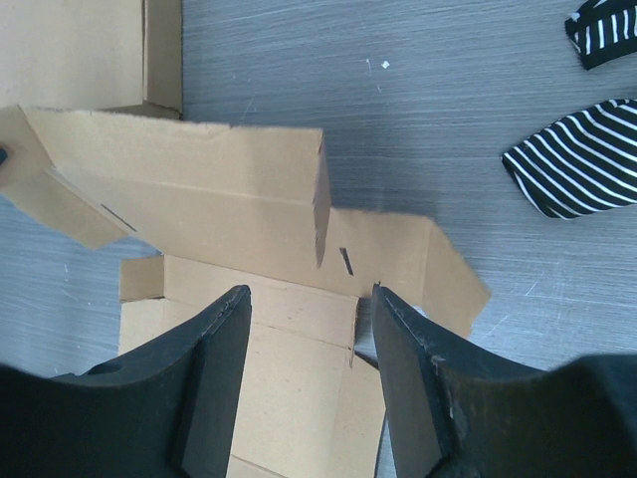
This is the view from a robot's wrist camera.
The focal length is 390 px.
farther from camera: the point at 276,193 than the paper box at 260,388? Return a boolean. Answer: false
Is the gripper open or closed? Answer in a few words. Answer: It is open.
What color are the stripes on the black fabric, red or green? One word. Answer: White
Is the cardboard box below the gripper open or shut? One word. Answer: Open
